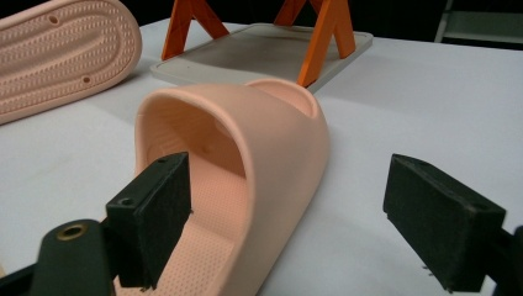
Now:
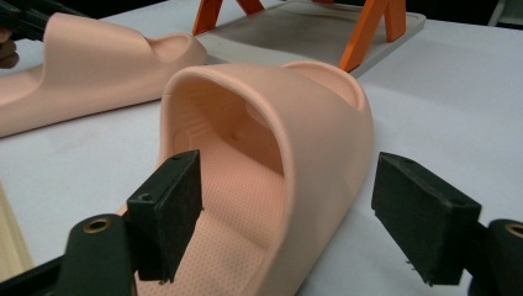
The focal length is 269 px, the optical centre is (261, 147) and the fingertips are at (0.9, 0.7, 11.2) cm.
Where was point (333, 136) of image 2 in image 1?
[288, 140]
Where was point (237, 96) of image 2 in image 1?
[205, 113]
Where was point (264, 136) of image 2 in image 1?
[232, 147]
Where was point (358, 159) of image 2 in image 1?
[315, 161]
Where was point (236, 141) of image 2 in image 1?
[206, 153]
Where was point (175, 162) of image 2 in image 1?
[161, 164]
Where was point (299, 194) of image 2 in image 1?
[259, 190]
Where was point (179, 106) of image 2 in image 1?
[152, 124]
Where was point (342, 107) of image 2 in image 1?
[297, 117]
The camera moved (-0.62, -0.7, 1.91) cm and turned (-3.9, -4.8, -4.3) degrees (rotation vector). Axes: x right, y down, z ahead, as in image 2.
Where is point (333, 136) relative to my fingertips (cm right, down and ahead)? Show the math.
Match in image 1: (288, 140)
Lens distortion: small
Corrected for the turn = (288, 140) rotated by (3.9, 4.8, 4.3) degrees = (312, 124)
Parallax in x = 312 - 333 = -21 px
Pixels from centre = 312 - 261 = 51 px
Depth = (focal length * move right - pixels from centre * move ahead) / parallax = (269 * (-0.62) - 51 * 1.91) / (-21) = (-166.78 - 97.41) / (-21) = -264.19 / (-21) = 12.6 cm
Right of the camera = (x - centre x) * depth / focal length = (333 - 261) * 12.6 / 269 = 3.4 cm
Down from the camera = (y - centre y) * depth / focal length = (136 - 147) * 12.6 / 269 = -0.5 cm
Offset = (right, down, depth) - fingertips = (3.4, -0.5, 12.6) - (0.9, 0.7, 11.2) = (2.5, -1.2, 1.4) cm
Between the fingers? no
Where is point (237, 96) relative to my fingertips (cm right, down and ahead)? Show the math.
Match in image 1: (205, 113)
Lens distortion: small
Corrected for the turn = (205, 113) rotated by (3.9, 4.8, 4.3) degrees = (231, 92)
Parallax in x = 231 - 237 = -6 px, too small to triangulate
Depth ≈ 18.1 cm
Right of the camera = (x - centre x) * depth / focal length = (237 - 261) * 18.1 / 269 = -1.6 cm
Down from the camera = (y - centre y) * depth / focal length = (96 - 147) * 18.1 / 269 = -3.4 cm
Offset = (right, down, depth) - fingertips = (-1.6, -3.4, 18.1) - (0.9, 0.7, 11.2) = (-2.5, -4.1, 6.9) cm
Between the fingers? no
